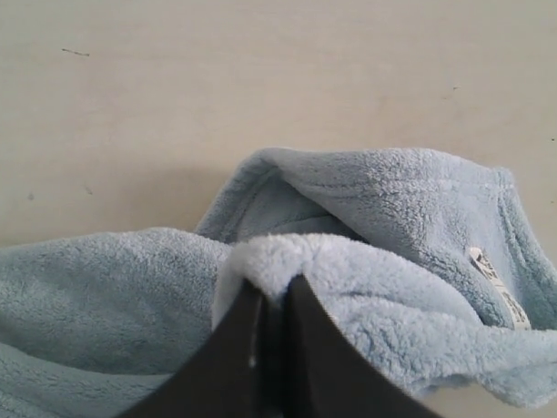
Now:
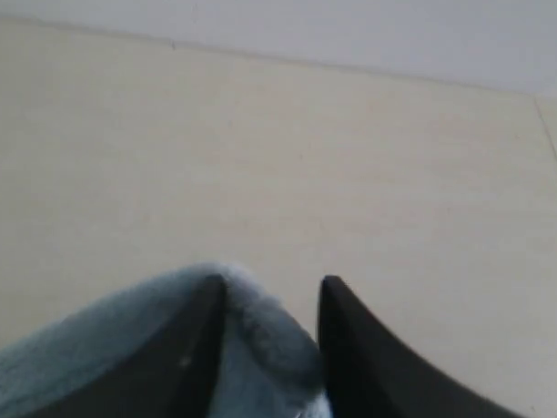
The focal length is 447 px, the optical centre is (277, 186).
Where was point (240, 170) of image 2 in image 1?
out of view
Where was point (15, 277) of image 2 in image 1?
[115, 28]
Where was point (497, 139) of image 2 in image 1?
out of view
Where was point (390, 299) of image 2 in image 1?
[417, 26]
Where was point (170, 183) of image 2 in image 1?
out of view
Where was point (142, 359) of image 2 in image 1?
on the gripper
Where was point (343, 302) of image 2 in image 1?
on the gripper
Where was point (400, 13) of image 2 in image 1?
out of view
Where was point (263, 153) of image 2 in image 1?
out of view
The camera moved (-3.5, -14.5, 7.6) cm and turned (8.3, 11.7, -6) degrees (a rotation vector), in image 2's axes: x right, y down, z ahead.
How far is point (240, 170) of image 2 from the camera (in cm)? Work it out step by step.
Match in image 1: out of view, so can't triangulate
Depth by eye ~ 34.0 cm
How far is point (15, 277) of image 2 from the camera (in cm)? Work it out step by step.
Match in image 1: (115, 28)
Lens distortion: small
Corrected for the turn = (115, 28) rotated by (-8.3, -11.7, 6) degrees = (28, 65)
Shift in y = 65 - 277 = -212 px
Pixels from centre = 65 - 186 = -121 px
Depth = (focal length * move down - pixels from centre * move ahead) / shift = (447 * (-14.5) - (-121) * 7.6) / (-212) = (-6481.5 - (-919.6)) / (-212) = -5561.9 / (-212) = 26.2 cm
